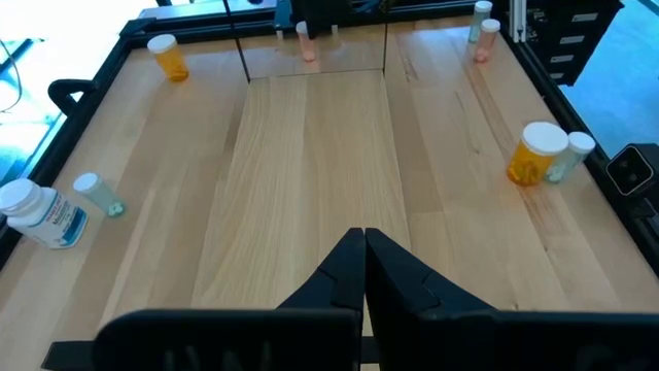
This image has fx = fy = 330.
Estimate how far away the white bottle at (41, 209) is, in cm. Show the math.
Actual size ≈ 5.6 cm
Edge pixels: (28, 236), (51, 189)
Size in pixels = √((51 - 28)² + (236 - 189)²) = 52 px
Distance = focal length · actual size / size in pixels = 330 · 5.6 / 52 = 35.5 cm
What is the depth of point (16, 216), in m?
0.348
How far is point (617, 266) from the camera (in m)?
0.336
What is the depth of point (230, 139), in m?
0.491
